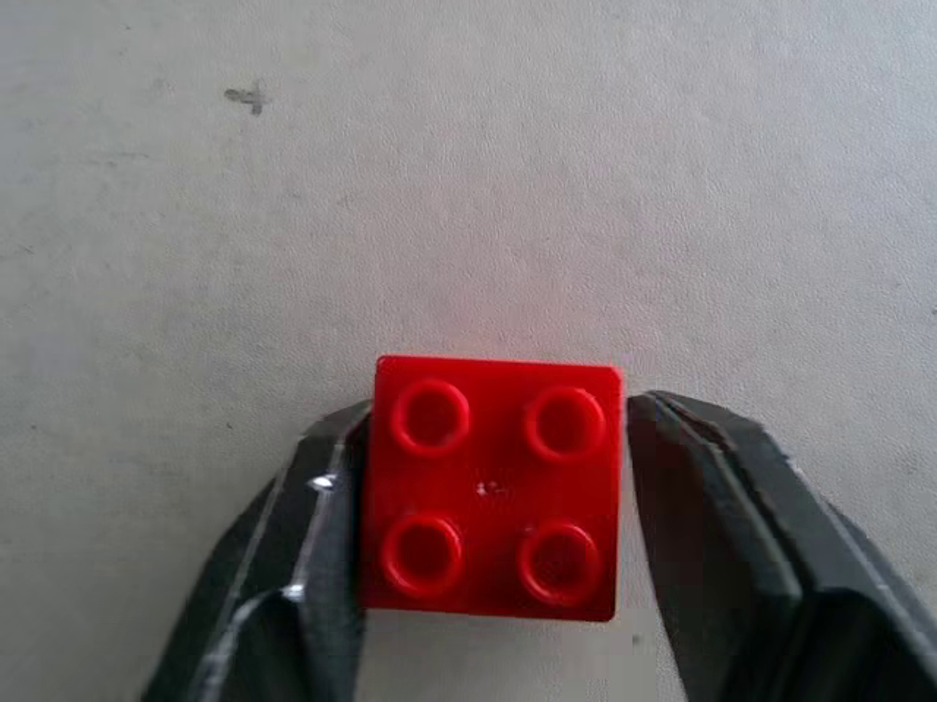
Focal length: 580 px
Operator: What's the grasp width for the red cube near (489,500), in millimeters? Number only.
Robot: 34
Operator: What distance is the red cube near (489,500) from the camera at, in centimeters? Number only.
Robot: 8
